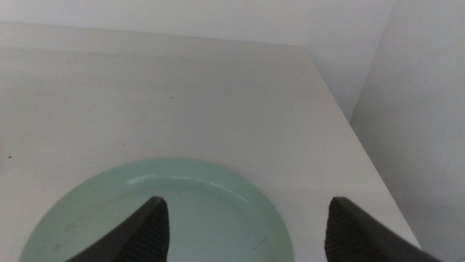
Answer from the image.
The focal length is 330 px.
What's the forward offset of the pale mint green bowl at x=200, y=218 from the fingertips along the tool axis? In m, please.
Around 0.127 m forward.
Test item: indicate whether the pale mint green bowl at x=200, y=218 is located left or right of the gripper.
Going by the photo, left.
